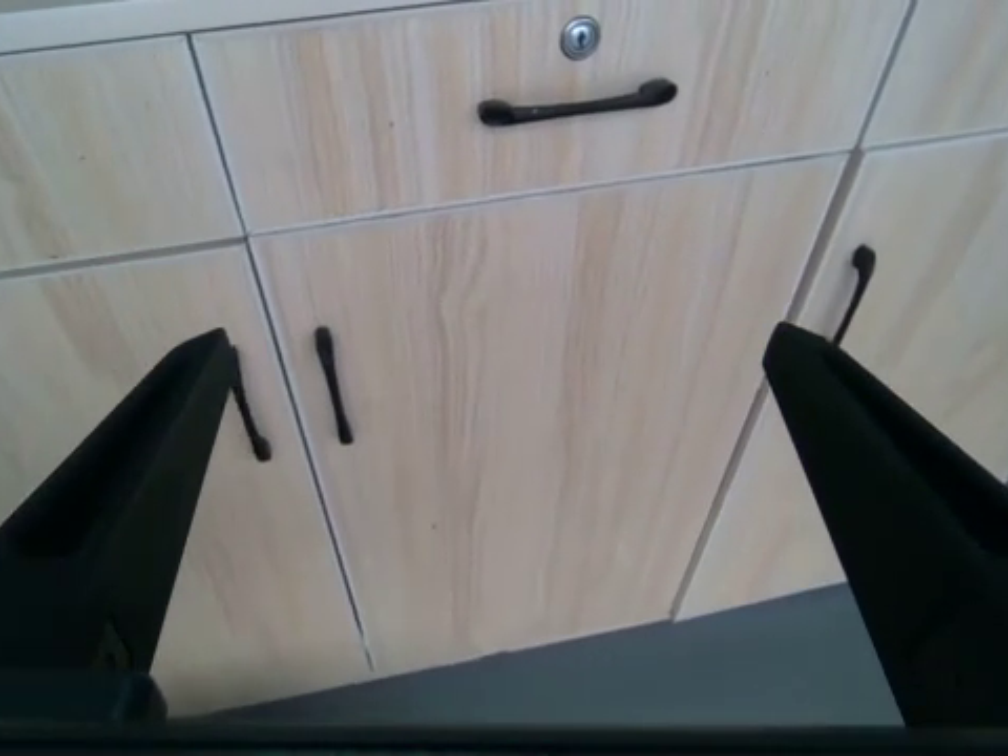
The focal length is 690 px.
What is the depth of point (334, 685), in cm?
111.7
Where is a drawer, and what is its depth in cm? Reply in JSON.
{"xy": [345, 97], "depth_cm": 41.5}
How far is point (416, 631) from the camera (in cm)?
103.3
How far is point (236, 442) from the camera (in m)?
0.63
